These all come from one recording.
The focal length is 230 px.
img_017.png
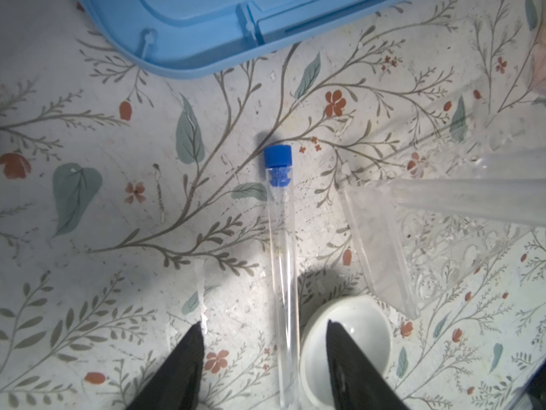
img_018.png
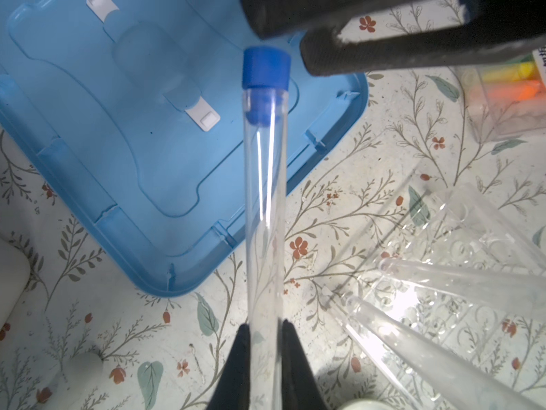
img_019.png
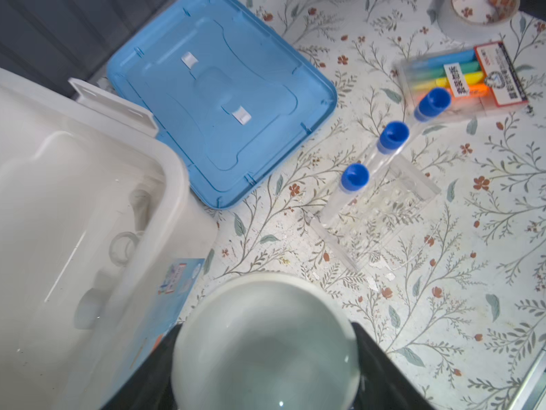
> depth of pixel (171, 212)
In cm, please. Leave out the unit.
14.7
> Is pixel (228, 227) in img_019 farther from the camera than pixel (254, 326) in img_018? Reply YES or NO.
YES
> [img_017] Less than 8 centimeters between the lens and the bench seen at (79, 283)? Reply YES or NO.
NO
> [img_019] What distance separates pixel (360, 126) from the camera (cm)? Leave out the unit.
33.5
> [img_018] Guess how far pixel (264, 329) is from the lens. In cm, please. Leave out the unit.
8.7
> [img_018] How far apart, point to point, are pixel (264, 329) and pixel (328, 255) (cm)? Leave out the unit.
11.6
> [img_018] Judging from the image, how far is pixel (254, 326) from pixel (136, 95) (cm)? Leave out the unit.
20.6
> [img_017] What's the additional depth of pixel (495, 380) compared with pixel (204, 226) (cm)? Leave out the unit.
9.5
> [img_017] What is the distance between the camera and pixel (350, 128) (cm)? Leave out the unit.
15.1
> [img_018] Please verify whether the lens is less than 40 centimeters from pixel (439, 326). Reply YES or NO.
YES
